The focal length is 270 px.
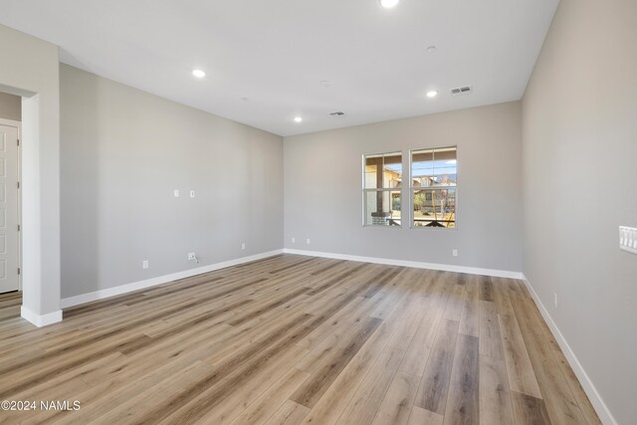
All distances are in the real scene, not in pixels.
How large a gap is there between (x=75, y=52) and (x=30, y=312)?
2.89m

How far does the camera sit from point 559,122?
233 centimetres

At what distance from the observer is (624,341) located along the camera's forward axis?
132 centimetres

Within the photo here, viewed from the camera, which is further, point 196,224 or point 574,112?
point 196,224

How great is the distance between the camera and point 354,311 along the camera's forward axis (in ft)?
10.4

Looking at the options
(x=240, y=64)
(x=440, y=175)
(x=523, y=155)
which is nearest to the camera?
(x=240, y=64)

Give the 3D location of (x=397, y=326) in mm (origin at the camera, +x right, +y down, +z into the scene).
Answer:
(809, 1170, 2770)

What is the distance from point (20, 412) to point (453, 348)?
3.03 meters

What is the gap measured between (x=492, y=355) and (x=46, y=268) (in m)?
4.33

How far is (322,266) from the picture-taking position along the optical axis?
5477 millimetres

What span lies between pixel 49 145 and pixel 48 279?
4.57 feet

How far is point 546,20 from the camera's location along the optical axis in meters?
2.52

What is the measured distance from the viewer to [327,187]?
6.38 meters

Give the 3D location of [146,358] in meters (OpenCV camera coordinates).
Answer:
(-1.39, 1.18, 2.19)

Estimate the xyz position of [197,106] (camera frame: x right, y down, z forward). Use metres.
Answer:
(-2.12, -1.85, 4.76)

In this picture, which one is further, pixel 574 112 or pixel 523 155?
pixel 523 155

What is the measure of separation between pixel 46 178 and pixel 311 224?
4.69 m

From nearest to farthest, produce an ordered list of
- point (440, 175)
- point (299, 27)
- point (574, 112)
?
point (574, 112)
point (299, 27)
point (440, 175)

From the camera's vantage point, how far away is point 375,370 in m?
2.03

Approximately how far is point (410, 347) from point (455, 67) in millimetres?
3284

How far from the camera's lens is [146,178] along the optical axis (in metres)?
4.12

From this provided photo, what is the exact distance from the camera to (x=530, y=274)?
3.82 m
